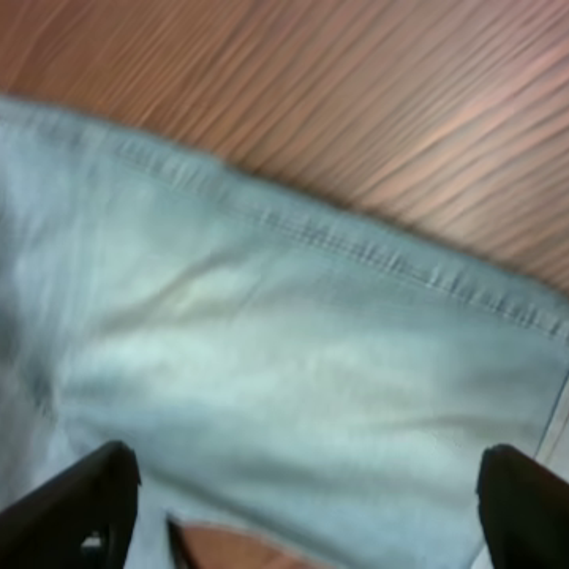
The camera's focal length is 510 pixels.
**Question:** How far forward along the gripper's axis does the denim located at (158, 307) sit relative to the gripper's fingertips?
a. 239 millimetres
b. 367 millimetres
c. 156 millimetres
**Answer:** a

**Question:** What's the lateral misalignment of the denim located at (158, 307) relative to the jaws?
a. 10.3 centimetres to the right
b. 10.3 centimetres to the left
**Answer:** b

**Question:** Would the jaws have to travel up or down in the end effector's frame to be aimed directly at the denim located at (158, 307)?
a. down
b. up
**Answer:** a

